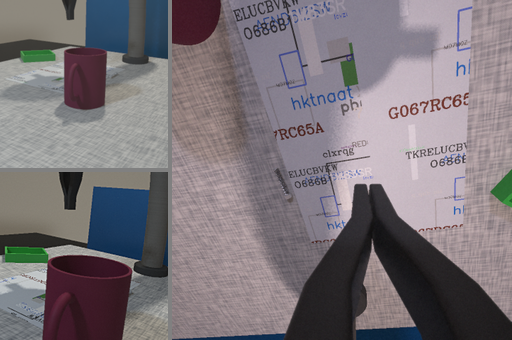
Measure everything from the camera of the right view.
> At what distance from the camera does the bolt seen at (282,183) appear?
26.2 cm.
> Depth to pixel (343,216), please.
28.6 cm.
> does pixel (301,244) sit closer to the lens than pixel (243,129) does
No.
